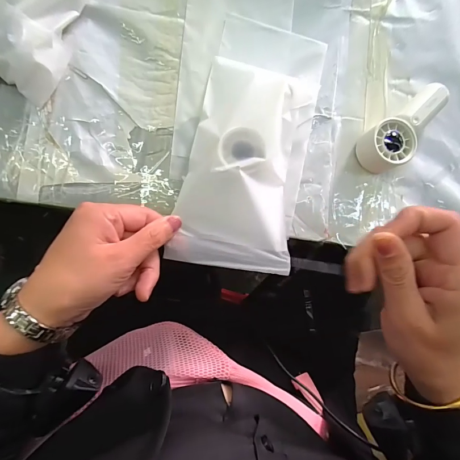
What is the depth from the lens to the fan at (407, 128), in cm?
33.2
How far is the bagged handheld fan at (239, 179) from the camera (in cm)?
29.8
